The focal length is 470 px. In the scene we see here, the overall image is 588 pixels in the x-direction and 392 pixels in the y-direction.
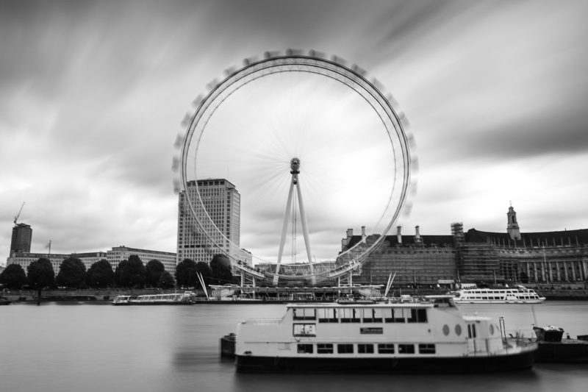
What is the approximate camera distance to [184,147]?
3125 inches

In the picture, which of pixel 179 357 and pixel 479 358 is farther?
pixel 179 357

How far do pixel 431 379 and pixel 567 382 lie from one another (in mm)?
8208

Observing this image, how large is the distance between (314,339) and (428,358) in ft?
23.0

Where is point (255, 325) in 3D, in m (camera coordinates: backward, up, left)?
(-30.12, -8.24, 2.46)

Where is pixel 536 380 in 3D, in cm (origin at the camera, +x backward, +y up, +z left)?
(-2825, -1102, -1447)

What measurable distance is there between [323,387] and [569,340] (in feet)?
69.5

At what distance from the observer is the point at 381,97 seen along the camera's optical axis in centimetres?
7812

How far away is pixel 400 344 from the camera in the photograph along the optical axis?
29203 mm

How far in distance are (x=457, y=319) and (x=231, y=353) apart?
55.6 feet

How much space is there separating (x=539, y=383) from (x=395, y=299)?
1415 cm

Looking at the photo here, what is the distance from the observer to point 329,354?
29.5 meters

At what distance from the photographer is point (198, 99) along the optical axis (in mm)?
77625

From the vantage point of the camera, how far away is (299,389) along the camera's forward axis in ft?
86.6

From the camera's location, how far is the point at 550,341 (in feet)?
112

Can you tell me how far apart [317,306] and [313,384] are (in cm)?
483

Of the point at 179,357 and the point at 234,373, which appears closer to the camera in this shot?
the point at 234,373

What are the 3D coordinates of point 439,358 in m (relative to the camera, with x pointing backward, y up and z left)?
(-28.73, -9.87, -8.87)

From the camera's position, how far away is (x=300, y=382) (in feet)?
90.8

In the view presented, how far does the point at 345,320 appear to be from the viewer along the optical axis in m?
29.9

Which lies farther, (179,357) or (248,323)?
(179,357)
